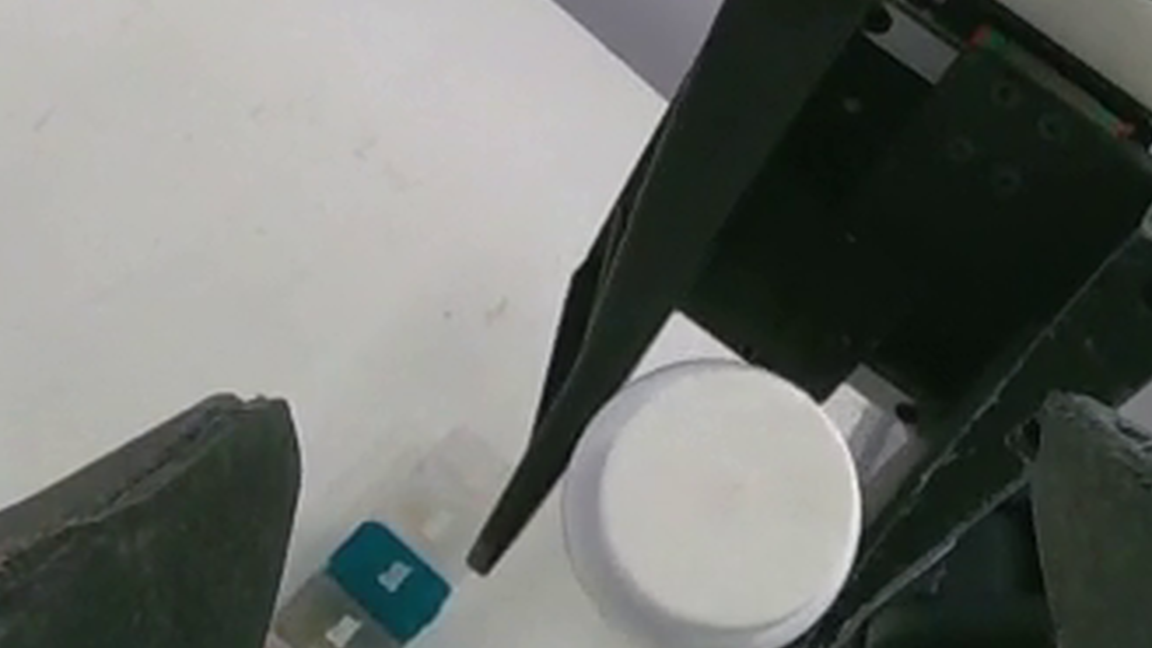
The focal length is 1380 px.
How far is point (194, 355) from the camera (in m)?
0.502
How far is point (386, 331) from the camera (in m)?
0.555
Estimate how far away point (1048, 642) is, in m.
0.439
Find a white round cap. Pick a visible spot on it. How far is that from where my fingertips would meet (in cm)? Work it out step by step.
Where the fingertips would meet: pixel (657, 422), depth ≈ 14.9 cm
White round cap: pixel (712, 506), depth ≈ 20.4 cm
Forward = object depth − fingertip depth = 20.4 − 14.9 = 5.5 cm
Right of the fingertips ≈ 0.8 cm
Down from the fingertips ≈ 1.9 cm
Distance = √(forward² + right² + down²) = √(5.5² + 0.8² + 1.9²) = 5.9 cm
